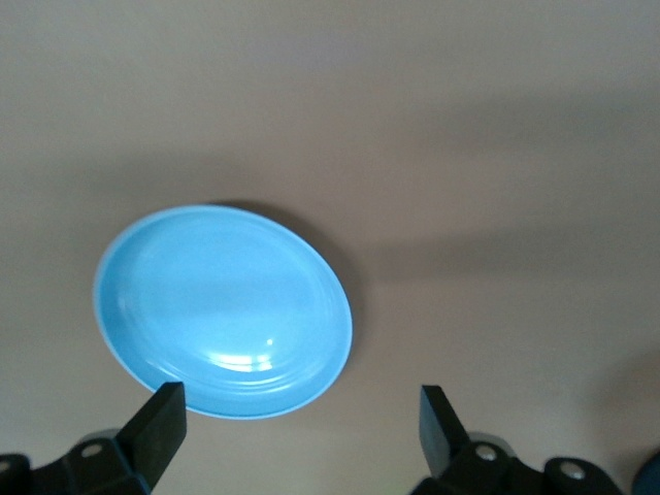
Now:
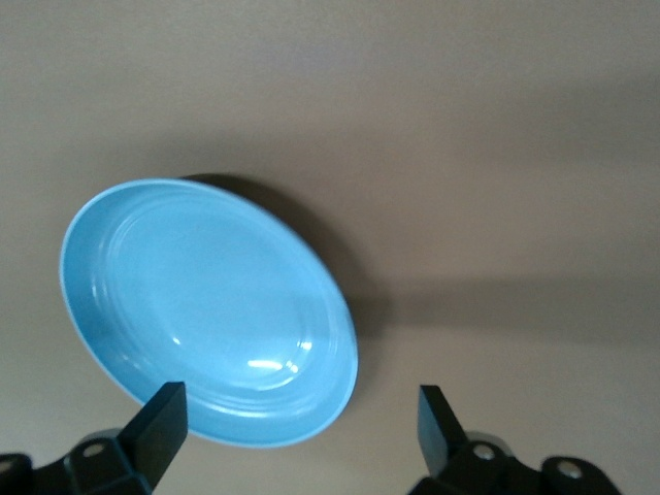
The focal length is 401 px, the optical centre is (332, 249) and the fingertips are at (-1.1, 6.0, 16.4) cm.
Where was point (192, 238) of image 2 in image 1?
[198, 247]
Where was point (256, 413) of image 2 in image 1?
[258, 391]
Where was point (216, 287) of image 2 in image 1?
[225, 287]
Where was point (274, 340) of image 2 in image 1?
[275, 327]
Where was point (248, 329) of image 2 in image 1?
[251, 319]
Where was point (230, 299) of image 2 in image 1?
[237, 296]
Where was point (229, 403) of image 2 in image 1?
[234, 386]
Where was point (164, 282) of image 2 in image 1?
[176, 286]
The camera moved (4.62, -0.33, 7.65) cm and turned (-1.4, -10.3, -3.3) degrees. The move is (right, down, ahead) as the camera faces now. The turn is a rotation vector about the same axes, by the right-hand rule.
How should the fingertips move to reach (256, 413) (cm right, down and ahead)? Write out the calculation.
Same point in image 1: (258, 391)
Lens distortion: small
With the camera's turn undone = (258, 391) rotated by (1.4, 10.3, 3.3) degrees = (324, 375)
Parallax in x = 324 - 256 = 68 px
Pixels from centre = 324 - 332 = -8 px
Depth = (focal length × move right - pixels from centre × move ahead) / parallax = (401 × 4.62 - (-8) × 7.65) / 68 = (1852.62 - (-61.2)) / 68 = 1913.82 / 68 = 28.1 cm
Right of the camera = (x - centre x) × depth / focal length = (256 - 332) × 28.1 / 401 = -5.3 cm
Down from the camera = (y - centre y) × depth / focal length = (413 - 249) × 28.1 / 401 = 11.5 cm
Offset = (right, down, depth) - fingertips = (-5.3, 11.5, 28.1) - (-1.1, 6.0, 16.4) = (-4.2, 5.5, 11.7) cm
Between the fingers? no
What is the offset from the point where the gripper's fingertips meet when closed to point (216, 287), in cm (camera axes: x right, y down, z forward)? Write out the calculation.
Same point in image 1: (225, 287)
Lens distortion: small
With the camera's turn undone = (225, 287) rotated by (1.4, 10.3, 3.3) degrees = (298, 272)
Parallax in x = 298 - 216 = 82 px
Pixels from centre = 298 - 332 = -34 px
Depth = (focal length × move right - pixels from centre × move ahead) / parallax = (401 × 4.62 - (-34) × 7.65) / 82 = (1852.62 - (-260.1)) / 82 = 2112.72 / 82 = 25.8 cm
Right of the camera = (x - centre x) × depth / focal length = (216 - 332) × 25.8 / 401 = -7.5 cm
Down from the camera = (y - centre y) × depth / focal length = (287 - 249) × 25.8 / 401 = 2.4 cm
Offset = (right, down, depth) - fingertips = (-7.5, 2.4, 25.8) - (-1.1, 6.0, 16.4) = (-6.4, -3.6, 9.4) cm
Between the fingers? no
